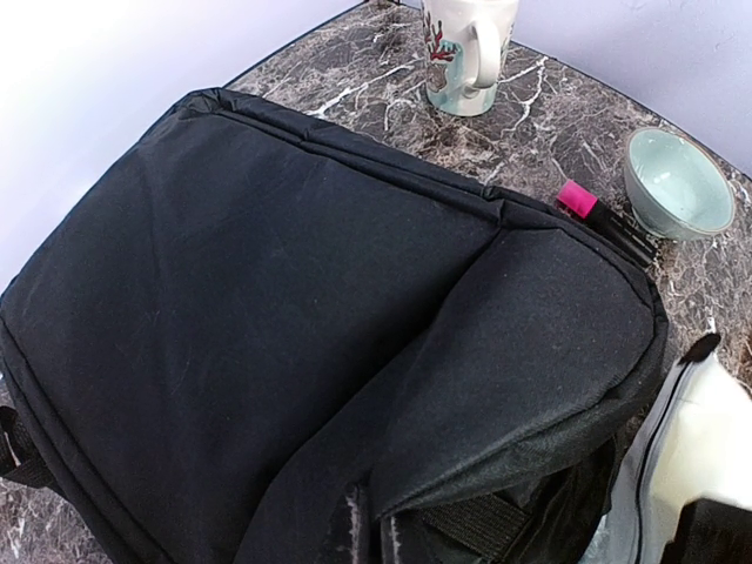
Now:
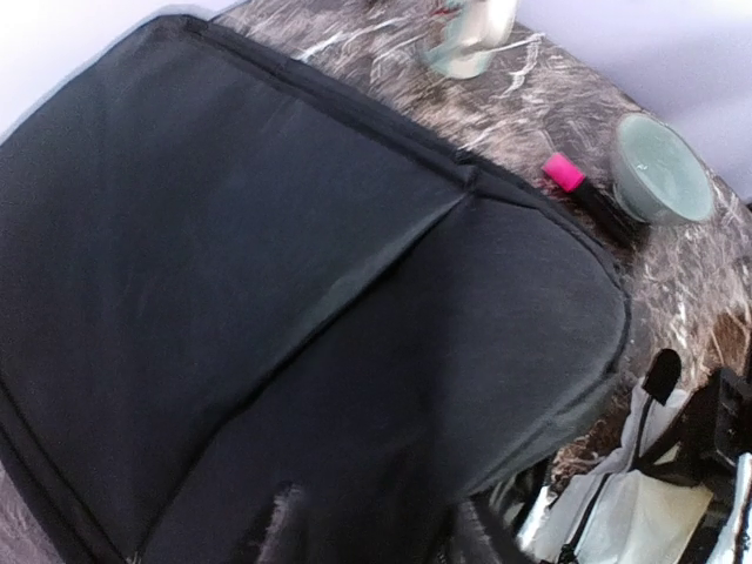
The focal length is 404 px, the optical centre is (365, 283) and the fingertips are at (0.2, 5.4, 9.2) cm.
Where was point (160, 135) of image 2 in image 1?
[204, 212]
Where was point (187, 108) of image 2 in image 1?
[226, 182]
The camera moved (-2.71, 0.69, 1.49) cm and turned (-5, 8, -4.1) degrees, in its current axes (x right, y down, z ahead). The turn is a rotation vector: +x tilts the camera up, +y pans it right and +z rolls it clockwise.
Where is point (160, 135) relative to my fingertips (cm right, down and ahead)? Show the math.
Match in image 1: (204, 212)
Lens distortion: too large to triangulate
Depth by eye ≈ 22.6 cm
Right of the camera ≈ -13.3 cm
Down from the camera ≈ -9.5 cm
From the fingertips = (right, down, depth) − fingertips = (-13.3, -9.5, 22.6) − (0.2, 5.4, 9.2) = (-13.5, -14.9, 13.4) cm
Would the fingertips close on that exact spot? no
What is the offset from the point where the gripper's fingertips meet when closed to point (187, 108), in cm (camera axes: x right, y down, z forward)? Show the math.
Match in image 1: (226, 182)
Lens distortion: too large to triangulate
Depth by eye ≈ 23.3 cm
Right of the camera ≈ -11.8 cm
Down from the camera ≈ -11.6 cm
From the fingertips = (right, down, depth) − fingertips = (-11.8, -11.6, 23.3) − (0.2, 5.4, 9.2) = (-12.0, -17.0, 14.1) cm
Would the fingertips close on that exact spot? no
